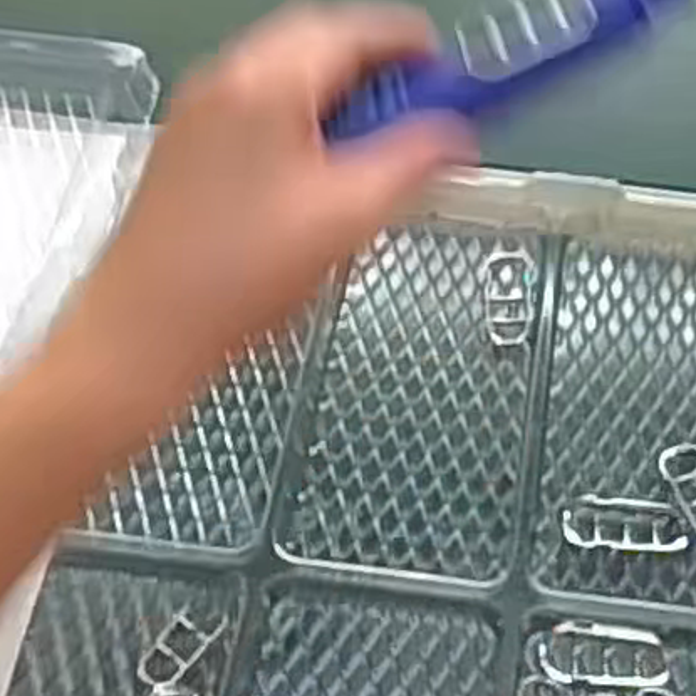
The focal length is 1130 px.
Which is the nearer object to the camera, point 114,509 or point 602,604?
point 602,604

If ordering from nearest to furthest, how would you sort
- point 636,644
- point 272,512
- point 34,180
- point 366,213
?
point 366,213
point 636,644
point 272,512
point 34,180

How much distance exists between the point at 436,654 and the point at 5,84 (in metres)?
0.39

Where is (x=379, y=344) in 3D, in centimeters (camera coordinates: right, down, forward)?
(1.6, -0.2, 54.3)

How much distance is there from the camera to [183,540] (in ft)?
1.64

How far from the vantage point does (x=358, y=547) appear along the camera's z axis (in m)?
0.49

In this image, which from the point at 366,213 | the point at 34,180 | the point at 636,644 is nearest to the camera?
the point at 366,213

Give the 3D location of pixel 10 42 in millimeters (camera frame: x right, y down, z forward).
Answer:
(-182, -168, 633)

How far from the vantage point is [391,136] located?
383mm

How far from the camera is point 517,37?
391 mm

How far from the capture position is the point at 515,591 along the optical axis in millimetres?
465

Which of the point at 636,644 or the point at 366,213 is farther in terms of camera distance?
the point at 636,644

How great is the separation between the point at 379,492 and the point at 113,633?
12.1 cm

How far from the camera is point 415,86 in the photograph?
0.39m

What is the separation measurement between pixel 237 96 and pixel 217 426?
221 millimetres

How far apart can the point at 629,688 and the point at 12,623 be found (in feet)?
0.81

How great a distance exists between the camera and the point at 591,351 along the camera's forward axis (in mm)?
534

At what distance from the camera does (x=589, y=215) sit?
570 mm

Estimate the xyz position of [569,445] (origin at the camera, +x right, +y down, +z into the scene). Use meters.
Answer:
(0.101, 0.044, 0.509)

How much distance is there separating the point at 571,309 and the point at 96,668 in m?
0.26

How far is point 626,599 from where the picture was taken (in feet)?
1.51

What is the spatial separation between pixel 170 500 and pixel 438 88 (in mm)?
224
